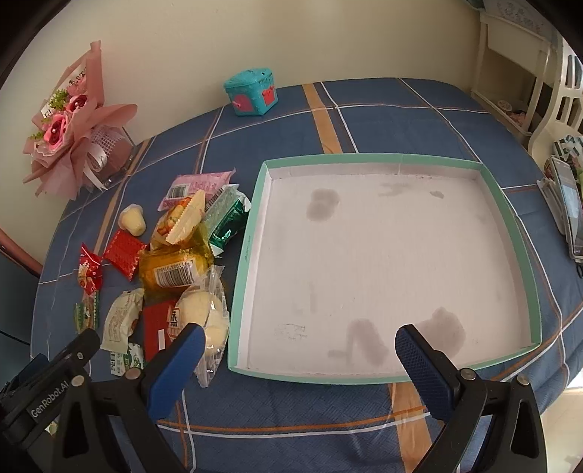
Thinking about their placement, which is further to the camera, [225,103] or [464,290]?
[225,103]

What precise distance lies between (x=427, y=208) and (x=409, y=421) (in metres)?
0.216

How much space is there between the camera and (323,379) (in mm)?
140

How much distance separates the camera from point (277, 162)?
269mm

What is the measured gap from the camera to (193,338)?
8.9cm

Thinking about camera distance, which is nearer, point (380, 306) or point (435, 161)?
point (380, 306)

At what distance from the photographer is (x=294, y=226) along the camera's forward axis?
0.243 meters

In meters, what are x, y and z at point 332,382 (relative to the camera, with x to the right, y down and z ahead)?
(0.028, 0.101, 0.134)

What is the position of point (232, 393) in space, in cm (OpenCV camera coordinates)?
(-5.4, 13.8, 16.4)

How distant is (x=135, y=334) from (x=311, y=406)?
21.5 centimetres

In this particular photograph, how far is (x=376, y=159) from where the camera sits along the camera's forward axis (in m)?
0.249

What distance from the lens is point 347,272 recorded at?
20.6 centimetres

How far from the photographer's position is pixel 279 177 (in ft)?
0.929

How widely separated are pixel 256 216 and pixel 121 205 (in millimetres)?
321

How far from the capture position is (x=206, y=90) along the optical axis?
43.9 cm

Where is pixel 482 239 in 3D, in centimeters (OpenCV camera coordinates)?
(21.1, -0.2, 19.1)

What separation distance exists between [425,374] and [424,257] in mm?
157

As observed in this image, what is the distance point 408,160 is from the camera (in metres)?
0.240

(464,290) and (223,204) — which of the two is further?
(223,204)

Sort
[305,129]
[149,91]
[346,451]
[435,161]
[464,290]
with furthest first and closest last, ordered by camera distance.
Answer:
[149,91], [305,129], [435,161], [464,290], [346,451]

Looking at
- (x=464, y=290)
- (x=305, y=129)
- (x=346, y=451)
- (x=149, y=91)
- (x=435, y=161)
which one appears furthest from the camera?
(x=149, y=91)

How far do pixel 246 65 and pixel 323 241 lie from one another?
456 millimetres

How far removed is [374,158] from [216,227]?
0.193 meters
